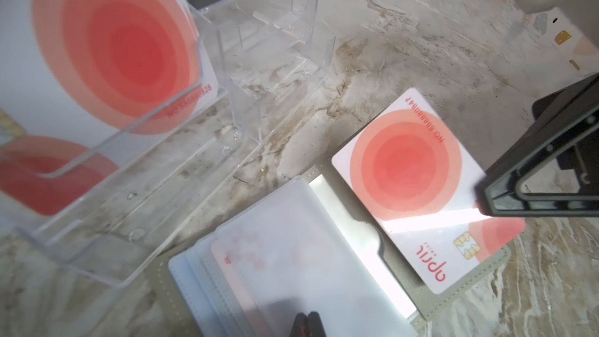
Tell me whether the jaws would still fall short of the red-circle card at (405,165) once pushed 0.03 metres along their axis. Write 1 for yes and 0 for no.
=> 1
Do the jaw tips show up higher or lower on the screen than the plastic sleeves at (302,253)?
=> In the image, the jaw tips appear lower than the plastic sleeves at (302,253).
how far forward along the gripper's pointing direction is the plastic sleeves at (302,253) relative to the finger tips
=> 2.4 centimetres from the fingertips.
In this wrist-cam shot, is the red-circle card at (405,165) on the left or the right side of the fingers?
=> Right, I think.
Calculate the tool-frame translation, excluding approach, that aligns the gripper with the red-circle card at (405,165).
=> Shift 5.0 centimetres right and 5.1 centimetres up.
